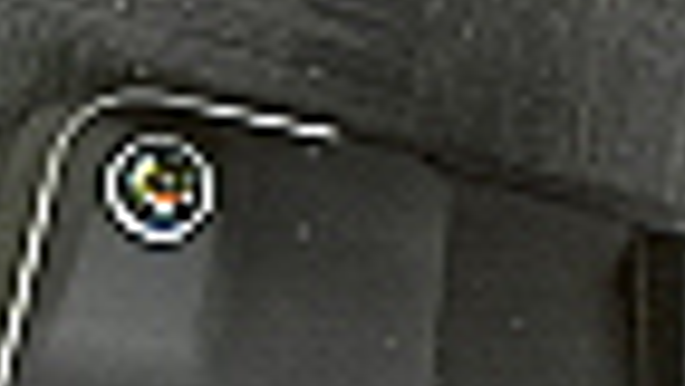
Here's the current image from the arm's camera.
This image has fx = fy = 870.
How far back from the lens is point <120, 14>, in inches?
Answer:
Around 29.9 inches
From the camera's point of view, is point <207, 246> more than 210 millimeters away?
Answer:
Yes
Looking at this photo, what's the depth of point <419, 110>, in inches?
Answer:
Around 33.3 inches
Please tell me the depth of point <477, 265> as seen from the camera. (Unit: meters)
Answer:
Around 0.578 meters
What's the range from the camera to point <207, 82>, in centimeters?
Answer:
Around 77.7 centimeters
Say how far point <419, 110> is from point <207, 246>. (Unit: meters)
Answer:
Around 0.415 meters
